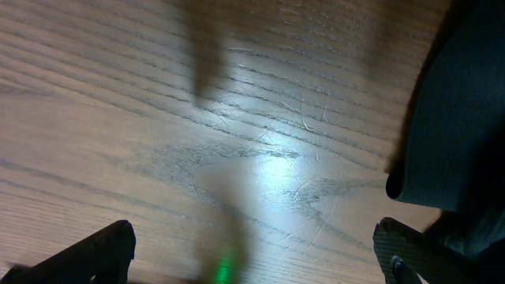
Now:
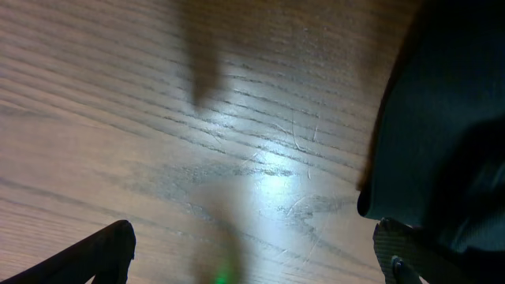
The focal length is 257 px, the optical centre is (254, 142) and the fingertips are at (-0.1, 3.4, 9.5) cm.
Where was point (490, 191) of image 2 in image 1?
out of view
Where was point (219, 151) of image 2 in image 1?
[224, 131]
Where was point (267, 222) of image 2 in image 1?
[272, 206]
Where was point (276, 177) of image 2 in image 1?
[282, 159]
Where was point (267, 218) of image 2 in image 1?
[272, 202]
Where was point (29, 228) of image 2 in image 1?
[32, 211]
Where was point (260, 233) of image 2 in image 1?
[265, 216]
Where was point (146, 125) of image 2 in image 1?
[148, 103]
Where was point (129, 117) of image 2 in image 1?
[130, 95]
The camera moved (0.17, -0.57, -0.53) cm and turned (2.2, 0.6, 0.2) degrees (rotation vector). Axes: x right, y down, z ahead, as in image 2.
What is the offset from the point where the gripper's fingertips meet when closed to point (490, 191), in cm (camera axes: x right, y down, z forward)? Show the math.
Match in image 1: out of view, so can't triangulate
Depth ≈ 14.5 cm
Right of the camera ≈ 13.5 cm
Down from the camera ≈ 2.8 cm
Offset = (right, down, depth) − fingertips = (13.5, 2.8, 14.5) − (-0.1, 3.4, 9.5) = (13.6, -0.6, 5.0) cm
Is that point where the fingertips would close? no
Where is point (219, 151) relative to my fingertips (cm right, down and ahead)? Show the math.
Match in image 1: (224, 131)
Lens distortion: small
With the camera's turn undone = (224, 131) rotated by (-2.2, -0.6, -0.2) degrees = (221, 141)
Parallax in y = 141 − 151 = -10 px
Pixels from centre = 141 − 142 = -1 px
Depth = (focal length × move down − pixels from centre × move ahead) ÷ parallax = (257 × (-0.57) − (-1) × (-0.53)) ÷ (-10) = (-146.49 − 0.53) ÷ (-10) = -147.02 ÷ (-10) = 14.7 cm
Right of the camera = (x − centre x) × depth ÷ focal length = (219 − 254) × 14.7 ÷ 257 = -2.0 cm
Down from the camera = (y − centre y) × depth ÷ focal length = (151 − 142) × 14.7 ÷ 257 = 0.5 cm
Offset = (right, down, depth) − fingertips = (-2.0, 0.5, 14.7) − (-0.1, 3.4, 9.5) = (-1.9, -2.9, 5.2) cm
Is that point where the fingertips would close? no
